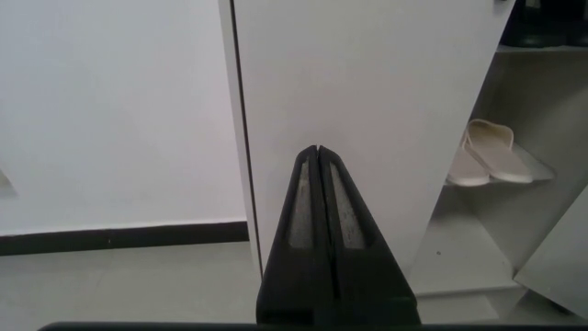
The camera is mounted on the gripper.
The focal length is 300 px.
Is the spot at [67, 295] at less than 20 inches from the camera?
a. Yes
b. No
b

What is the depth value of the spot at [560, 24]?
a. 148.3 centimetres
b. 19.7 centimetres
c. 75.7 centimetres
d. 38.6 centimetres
d

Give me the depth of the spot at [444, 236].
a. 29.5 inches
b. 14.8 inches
a

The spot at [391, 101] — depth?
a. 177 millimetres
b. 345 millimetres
b

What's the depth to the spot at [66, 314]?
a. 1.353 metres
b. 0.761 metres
b

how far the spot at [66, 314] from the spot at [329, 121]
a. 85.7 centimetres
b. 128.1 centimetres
a

